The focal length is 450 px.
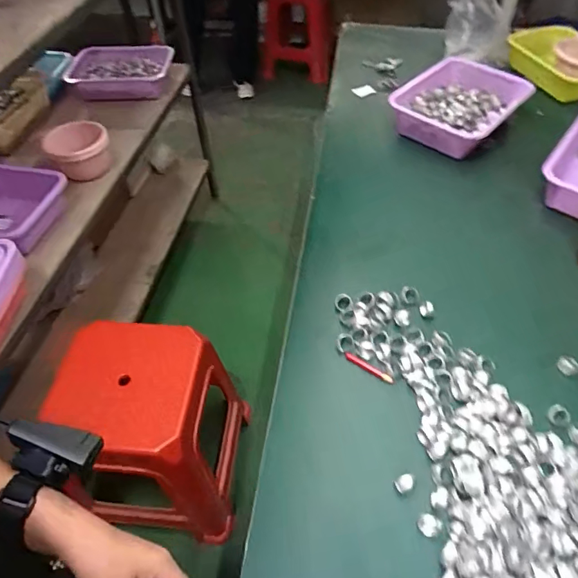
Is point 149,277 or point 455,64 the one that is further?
point 149,277

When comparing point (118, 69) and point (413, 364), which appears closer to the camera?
point (413, 364)

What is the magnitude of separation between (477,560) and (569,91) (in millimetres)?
1032

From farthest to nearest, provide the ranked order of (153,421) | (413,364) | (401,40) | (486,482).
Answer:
(401,40) → (153,421) → (413,364) → (486,482)

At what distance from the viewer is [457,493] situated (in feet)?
1.743

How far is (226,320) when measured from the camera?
169.9cm

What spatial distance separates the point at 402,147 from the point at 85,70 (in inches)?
35.48

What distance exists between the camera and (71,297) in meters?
1.274

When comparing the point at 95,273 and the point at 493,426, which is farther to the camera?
the point at 95,273

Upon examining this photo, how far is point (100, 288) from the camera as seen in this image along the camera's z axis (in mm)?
1307

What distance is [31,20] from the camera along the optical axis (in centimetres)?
98.3

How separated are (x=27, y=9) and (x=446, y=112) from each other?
91.1cm

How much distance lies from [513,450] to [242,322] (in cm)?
121.2

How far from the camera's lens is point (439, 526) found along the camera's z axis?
50.4 centimetres

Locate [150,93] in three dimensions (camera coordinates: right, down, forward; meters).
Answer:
(-0.377, -0.533, 1.236)

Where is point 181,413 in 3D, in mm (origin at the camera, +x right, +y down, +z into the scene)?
(-200, 232, 847)

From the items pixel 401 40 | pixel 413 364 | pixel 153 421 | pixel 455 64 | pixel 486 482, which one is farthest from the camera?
pixel 401 40

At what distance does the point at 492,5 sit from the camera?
3.736 feet

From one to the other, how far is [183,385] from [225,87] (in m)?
1.702

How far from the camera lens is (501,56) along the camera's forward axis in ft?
4.080

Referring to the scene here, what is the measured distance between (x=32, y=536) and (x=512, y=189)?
0.871 m

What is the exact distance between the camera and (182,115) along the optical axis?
80.86 inches

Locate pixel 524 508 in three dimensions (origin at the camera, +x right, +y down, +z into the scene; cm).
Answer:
(25.5, 23.8, 49.3)
